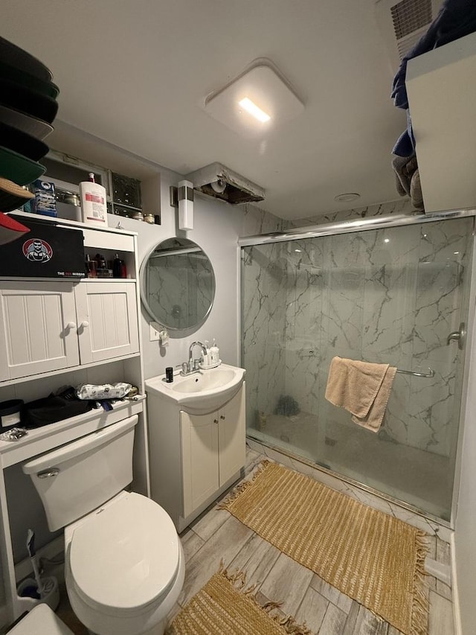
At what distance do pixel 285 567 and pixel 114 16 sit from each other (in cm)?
236

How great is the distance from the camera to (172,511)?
60.2 inches

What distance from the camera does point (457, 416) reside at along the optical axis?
5.24 ft

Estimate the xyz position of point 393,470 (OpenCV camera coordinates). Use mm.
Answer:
(1159, 1139, 1913)

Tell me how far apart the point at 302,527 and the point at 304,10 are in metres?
2.32

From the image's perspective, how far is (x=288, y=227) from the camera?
3.00 metres

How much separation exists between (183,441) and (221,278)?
130 centimetres

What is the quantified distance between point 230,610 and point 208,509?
0.56 m

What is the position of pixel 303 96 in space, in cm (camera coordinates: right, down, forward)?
(27, -91, 106)

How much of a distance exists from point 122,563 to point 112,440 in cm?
50

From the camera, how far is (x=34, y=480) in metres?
1.06

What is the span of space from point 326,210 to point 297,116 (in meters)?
1.57

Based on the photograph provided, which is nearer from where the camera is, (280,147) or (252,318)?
(280,147)

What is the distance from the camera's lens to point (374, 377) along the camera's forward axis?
183 cm

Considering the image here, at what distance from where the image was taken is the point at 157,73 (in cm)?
95

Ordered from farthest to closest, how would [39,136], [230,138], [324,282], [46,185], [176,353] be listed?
[324,282]
[176,353]
[230,138]
[46,185]
[39,136]

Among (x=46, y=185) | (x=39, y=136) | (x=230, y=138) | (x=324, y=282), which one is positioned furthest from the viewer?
(x=324, y=282)

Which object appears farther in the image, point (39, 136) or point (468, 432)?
point (468, 432)

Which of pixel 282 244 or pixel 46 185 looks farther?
pixel 282 244

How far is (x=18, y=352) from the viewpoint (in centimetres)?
100

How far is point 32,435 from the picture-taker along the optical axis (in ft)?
3.39

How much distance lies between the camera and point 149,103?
1.10 m

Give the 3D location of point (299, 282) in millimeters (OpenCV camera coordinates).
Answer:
(606, -345, 2527)
